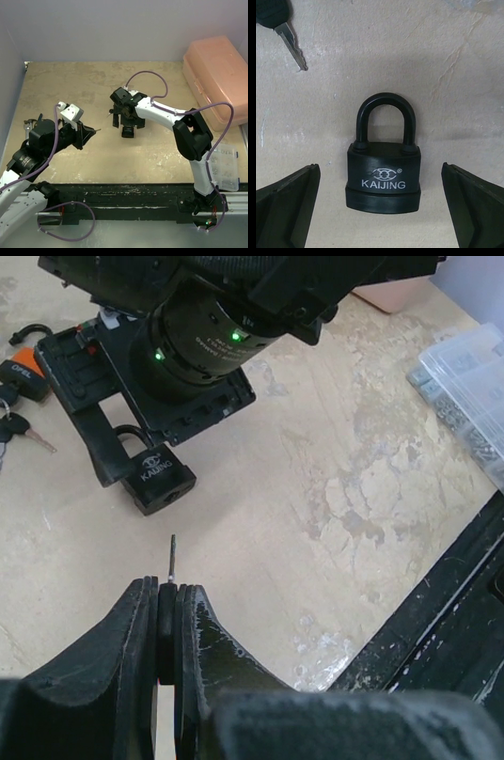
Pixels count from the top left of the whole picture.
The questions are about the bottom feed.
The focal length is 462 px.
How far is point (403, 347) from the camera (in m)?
0.59
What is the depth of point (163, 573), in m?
0.40
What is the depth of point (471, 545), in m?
0.48
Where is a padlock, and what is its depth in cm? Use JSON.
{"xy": [159, 476], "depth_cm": 40.8}
